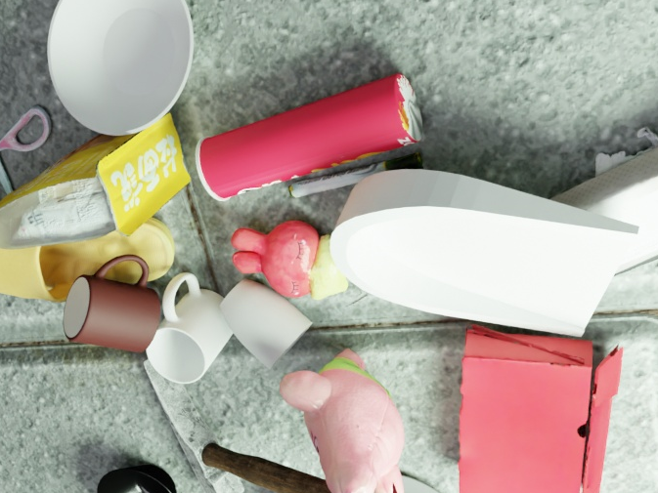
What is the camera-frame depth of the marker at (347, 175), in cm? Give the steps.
Edges: (289, 192), (423, 159)
Real span parallel to the image plane ≈ 14.1 cm
Span in pixels = sqrt((423 - 289)^2 + (192 - 159)^2) = 138 px
Focal length ≈ 900 px
Distance = focal length * real span / span in pixels = 900 * 14.1 / 138 = 92.0 cm
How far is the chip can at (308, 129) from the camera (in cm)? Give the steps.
Edges: (197, 169), (416, 103)
Real span parallel to the image plane ≈ 22.7 cm
Span in pixels = sqrt((416 - 197)^2 + (169 - 103)^2) = 229 px
Distance = focal length * real span / span in pixels = 900 * 22.7 / 229 = 89.2 cm
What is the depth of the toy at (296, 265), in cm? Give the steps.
Edges: (232, 260), (333, 260)
Real span parallel to the image plane ≈ 10.9 cm
Span in pixels = 333 - 232 = 101 px
Distance = focal length * real span / span in pixels = 900 * 10.9 / 101 = 97.1 cm
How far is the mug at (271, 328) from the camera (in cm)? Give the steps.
Edges: (230, 290), (291, 346)
Real span parallel to the image plane ≈ 9.5 cm
Span in pixels = sqrt((291 - 230)^2 + (346 - 290)^2) = 83 px
Distance = focal length * real span / span in pixels = 900 * 9.5 / 83 = 103.0 cm
